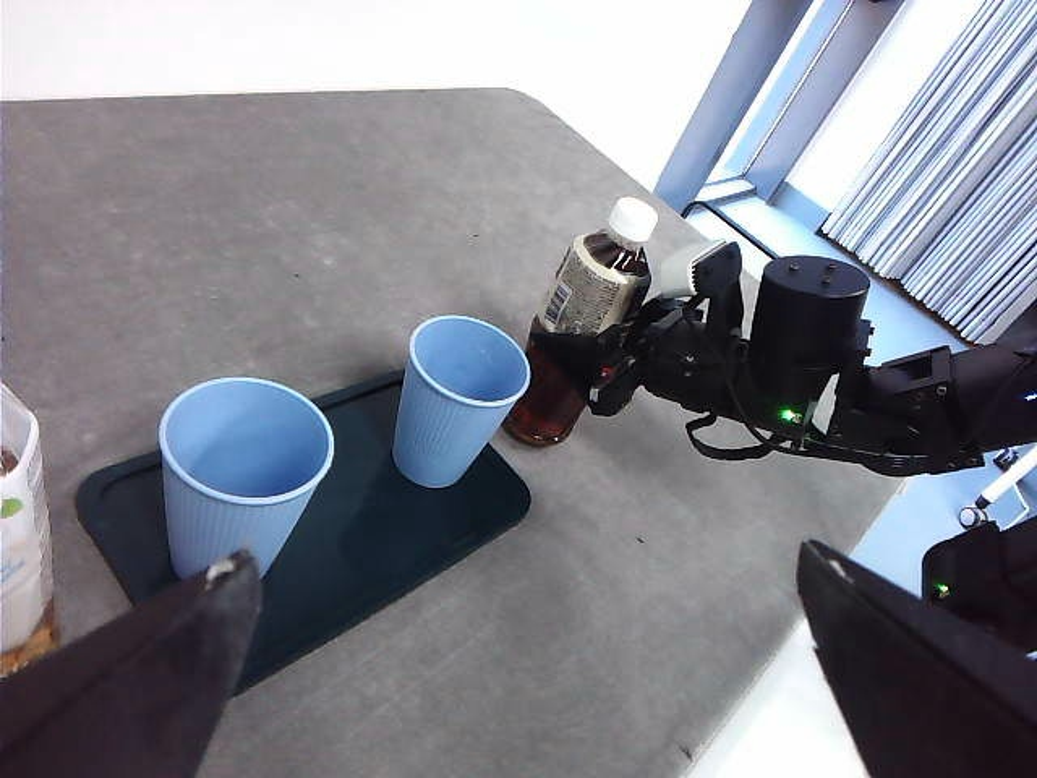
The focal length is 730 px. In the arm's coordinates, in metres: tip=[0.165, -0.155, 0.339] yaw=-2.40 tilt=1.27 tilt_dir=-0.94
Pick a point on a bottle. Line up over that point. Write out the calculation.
Bottle: at (588, 295)
Going straight down, the gripper lands: below the picture
Gap right in the picture ≈ 0.095 m
Gap up in the picture ≈ 0.375 m
Picture right, in the arm's axes = (cos(yaw), sin(yaw)) = (cos(-2.40), sin(-2.40)) = (-0.737, -0.675)
Picture up, in the arm's axes = (-sin(yaw), cos(yaw)) = (0.675, -0.737)
Move = gap right × picture right + gap up × picture up = 0.095 × (-0.737, -0.675) + 0.375 × (0.675, -0.737) = (0.183, -0.340) m
New position = tip + move = (0.165, -0.155) + (0.183, -0.340) = (0.348, -0.495) m
Length of the move = √(0.183² + (-0.340)²) = 0.386 m
Lined up to begin with (within 0.02 m)? 0.386 ≥ 0.02, so no
